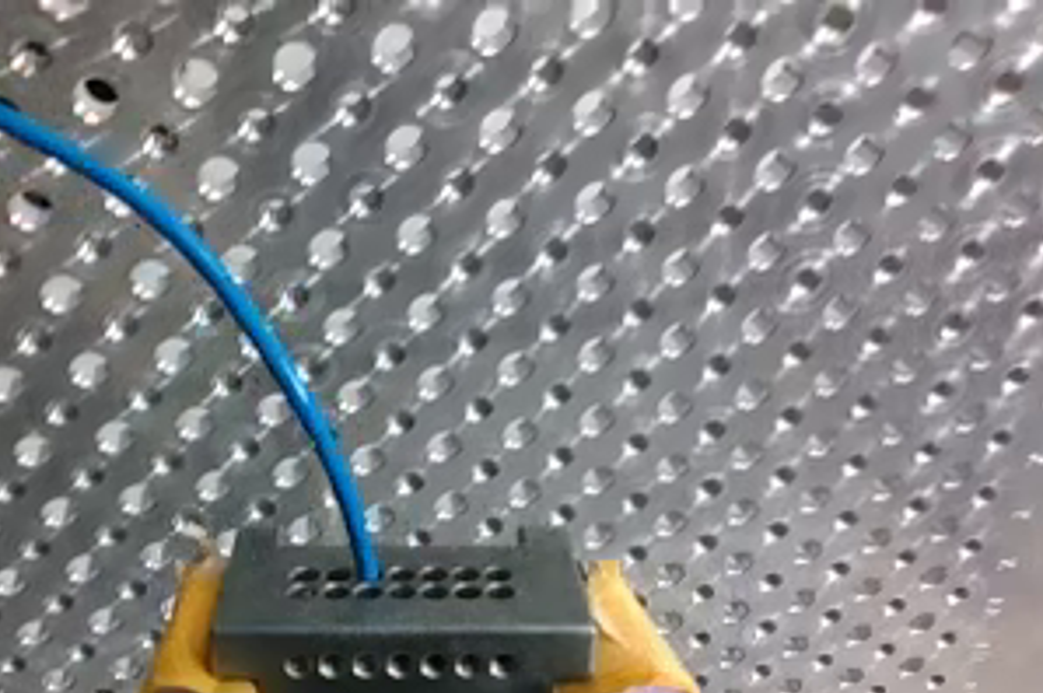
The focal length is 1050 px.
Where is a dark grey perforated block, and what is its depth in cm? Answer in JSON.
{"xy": [400, 607], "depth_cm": 11.4}
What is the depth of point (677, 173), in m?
0.23
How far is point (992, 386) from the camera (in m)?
0.28
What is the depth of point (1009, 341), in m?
0.27
